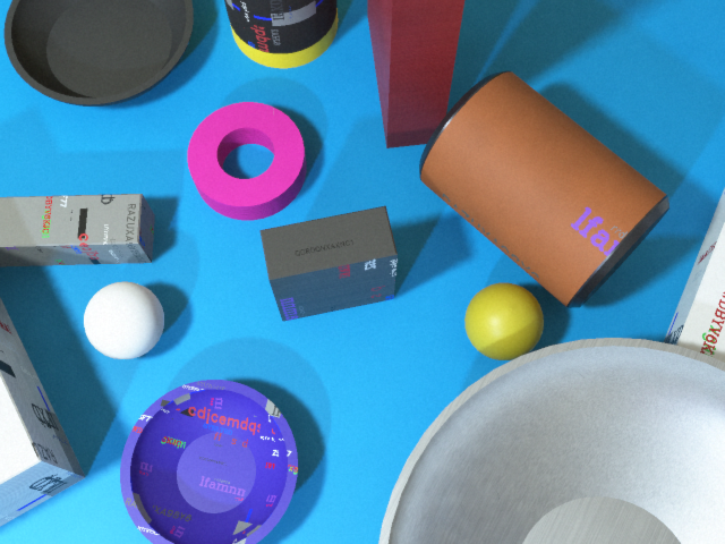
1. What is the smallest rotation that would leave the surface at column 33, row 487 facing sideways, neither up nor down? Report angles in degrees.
0
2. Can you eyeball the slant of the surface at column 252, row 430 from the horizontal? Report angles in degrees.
42
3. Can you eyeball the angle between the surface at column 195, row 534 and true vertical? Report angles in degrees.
43
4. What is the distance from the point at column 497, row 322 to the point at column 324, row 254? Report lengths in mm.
92
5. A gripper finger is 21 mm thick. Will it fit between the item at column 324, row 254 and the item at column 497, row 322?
Yes.
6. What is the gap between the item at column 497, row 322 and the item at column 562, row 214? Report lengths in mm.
7
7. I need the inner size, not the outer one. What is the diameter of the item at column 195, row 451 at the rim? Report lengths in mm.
76
